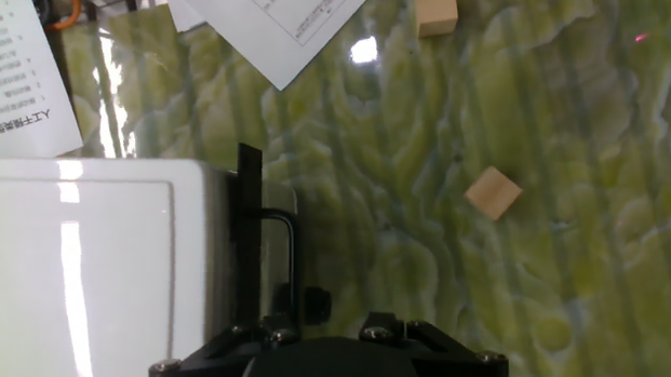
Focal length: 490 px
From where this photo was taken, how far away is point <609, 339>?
~37.8 cm
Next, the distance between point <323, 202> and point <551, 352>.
~21.6 cm
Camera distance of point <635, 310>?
~37.7 cm
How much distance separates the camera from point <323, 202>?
~41.3 cm
